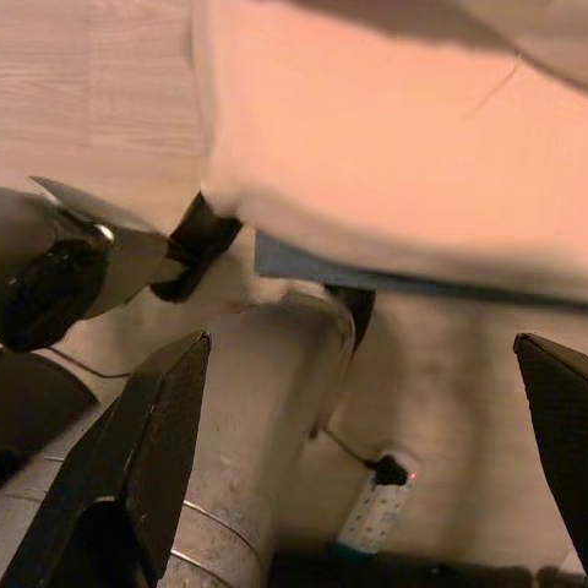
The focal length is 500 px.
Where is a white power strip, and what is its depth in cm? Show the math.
Location: (380, 502)
Edge pixels: (360, 492), (399, 512)
Size in pixels = sqrt((399 - 360)^2 + (512 - 492)^2) = 44 px
True size ≈ 6.0 cm
Distance = focal length * true size / size in pixels = 500 * 6.0 / 44 = 68.2 cm
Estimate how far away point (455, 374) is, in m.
0.630
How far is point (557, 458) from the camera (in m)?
0.092
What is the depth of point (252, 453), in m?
0.171
